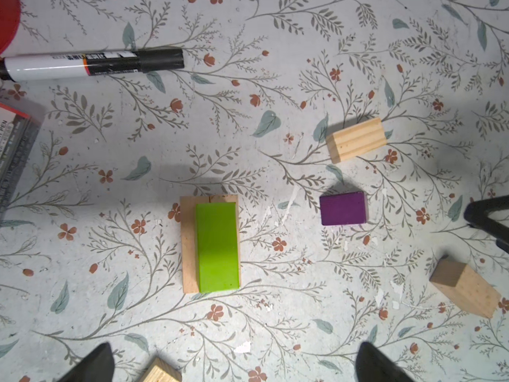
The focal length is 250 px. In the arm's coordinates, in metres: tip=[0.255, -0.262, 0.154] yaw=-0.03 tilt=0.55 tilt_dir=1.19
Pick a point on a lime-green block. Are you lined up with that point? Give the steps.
Lime-green block: at (216, 215)
Going straight down, the gripper lands at: (207, 298)
Error right in the picture ≈ 0.006 m
Error up in the picture ≈ 0.056 m
Picture right, in the arm's axes = (cos(yaw), sin(yaw)) = (cos(-0.03), sin(-0.03)) = (1.000, -0.030)
Picture up, in the arm's axes = (-sin(yaw), cos(yaw)) = (0.030, 1.000)
Move = error right × picture right + error up × picture up = 0.006 × (1.000, -0.030) + 0.056 × (0.030, 1.000) = (0.008, 0.056) m
Target = tip + move = (0.255, -0.262) + (0.008, 0.056) = (0.263, -0.206) m
Length of the move = √(0.008² + 0.056²) = 0.057 m
Lined up (within 0.02 m)? 0.057 ≥ 0.02, so no
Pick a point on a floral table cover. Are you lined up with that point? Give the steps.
Floral table cover: at (466, 71)
Going straight down, the gripper lands at: (207, 298)
Error right in the picture ≈ 0.326 m
Error up in the picture ≈ 0.229 m
Picture right, in the arm's axes = (cos(yaw), sin(yaw)) = (cos(-0.03), sin(-0.03)) = (1.000, -0.030)
Picture up, in the arm's axes = (-sin(yaw), cos(yaw)) = (0.030, 1.000)
Move = error right × picture right + error up × picture up = 0.326 × (1.000, -0.030) + 0.229 × (0.030, 1.000) = (0.333, 0.219) m
Target = tip + move = (0.255, -0.262) + (0.333, 0.219) = (0.588, -0.043) m
Length of the move = √(0.333² + 0.219²) = 0.399 m
Lined up (within 0.02 m)? 0.399 ≥ 0.02, so no
